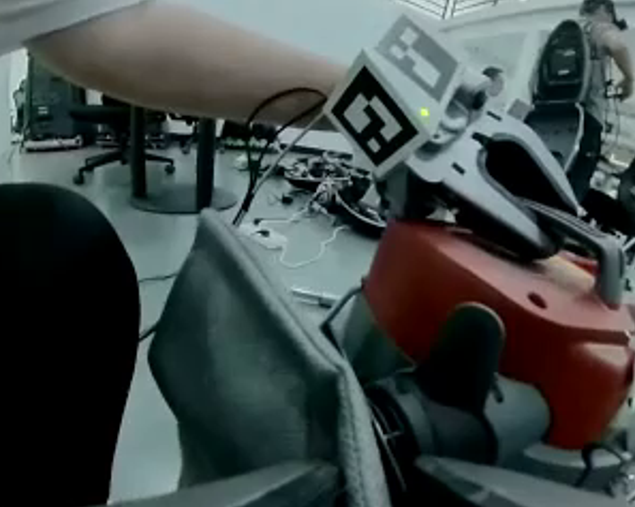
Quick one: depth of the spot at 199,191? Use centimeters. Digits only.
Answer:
156.8
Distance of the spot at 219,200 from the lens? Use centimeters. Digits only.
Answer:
174.9
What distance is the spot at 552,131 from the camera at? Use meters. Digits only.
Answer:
1.249
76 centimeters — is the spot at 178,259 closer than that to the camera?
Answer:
no
